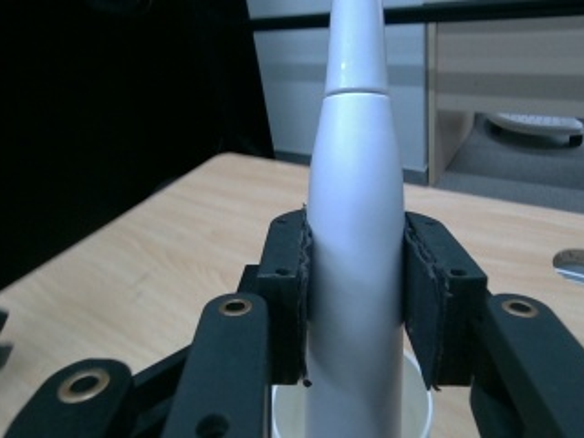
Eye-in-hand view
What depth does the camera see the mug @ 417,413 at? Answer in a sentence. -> Looking through the camera, the mug @ 417,413 is about 213 mm away.
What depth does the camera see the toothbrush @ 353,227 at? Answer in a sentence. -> Looking through the camera, the toothbrush @ 353,227 is about 90 mm away.
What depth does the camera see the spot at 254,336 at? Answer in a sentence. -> Looking through the camera, the spot at 254,336 is about 62 mm away.
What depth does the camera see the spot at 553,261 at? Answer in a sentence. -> Looking through the camera, the spot at 553,261 is about 359 mm away.
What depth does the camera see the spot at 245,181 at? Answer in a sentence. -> Looking through the camera, the spot at 245,181 is about 601 mm away.
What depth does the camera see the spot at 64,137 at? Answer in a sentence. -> Looking through the camera, the spot at 64,137 is about 1063 mm away.
